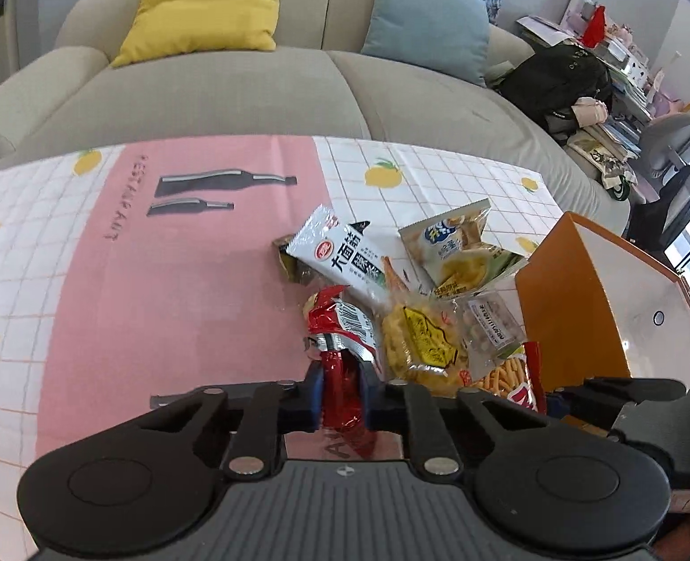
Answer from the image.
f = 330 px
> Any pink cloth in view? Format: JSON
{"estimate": true}
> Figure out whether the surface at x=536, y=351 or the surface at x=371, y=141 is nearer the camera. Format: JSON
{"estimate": "surface at x=536, y=351"}
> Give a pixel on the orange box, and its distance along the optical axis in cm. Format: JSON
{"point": [570, 304], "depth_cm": 26}
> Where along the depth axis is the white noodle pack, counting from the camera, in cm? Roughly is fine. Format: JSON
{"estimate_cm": 28}
